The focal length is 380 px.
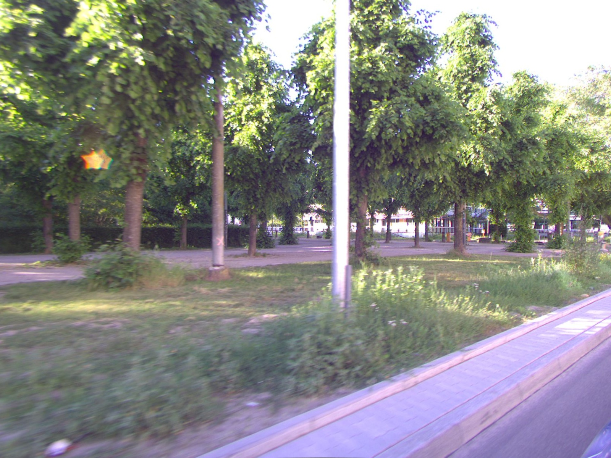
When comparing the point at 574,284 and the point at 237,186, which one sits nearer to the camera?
the point at 574,284

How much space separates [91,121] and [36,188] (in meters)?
10.7

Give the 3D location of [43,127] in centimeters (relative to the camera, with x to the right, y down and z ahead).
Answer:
(-750, -280, 1124)

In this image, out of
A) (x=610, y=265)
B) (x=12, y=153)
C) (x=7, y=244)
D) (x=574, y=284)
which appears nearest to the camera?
(x=574, y=284)

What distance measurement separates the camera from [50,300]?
22.4 feet

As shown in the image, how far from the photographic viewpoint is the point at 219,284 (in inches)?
335

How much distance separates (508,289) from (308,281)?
4387mm

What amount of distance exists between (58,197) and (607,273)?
53.7 ft

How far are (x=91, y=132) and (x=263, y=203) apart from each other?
913 centimetres

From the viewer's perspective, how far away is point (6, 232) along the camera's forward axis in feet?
71.6

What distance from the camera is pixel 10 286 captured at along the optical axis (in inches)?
327

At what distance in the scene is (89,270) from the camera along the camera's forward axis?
8038 millimetres

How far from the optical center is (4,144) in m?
10.8

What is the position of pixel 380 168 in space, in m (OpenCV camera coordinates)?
(2.37, -1.81, 11.73)

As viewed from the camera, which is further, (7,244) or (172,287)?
(7,244)

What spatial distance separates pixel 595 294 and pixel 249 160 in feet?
42.0

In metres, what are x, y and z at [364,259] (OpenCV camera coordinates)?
(1.88, 0.95, 12.06)

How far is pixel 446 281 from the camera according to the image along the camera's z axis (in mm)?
8840

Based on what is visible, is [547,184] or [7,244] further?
[7,244]

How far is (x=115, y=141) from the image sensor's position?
794 centimetres

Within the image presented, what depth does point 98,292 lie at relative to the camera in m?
7.45

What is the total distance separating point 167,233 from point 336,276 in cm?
1998

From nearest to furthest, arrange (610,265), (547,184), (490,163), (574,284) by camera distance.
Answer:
(574,284)
(610,265)
(490,163)
(547,184)
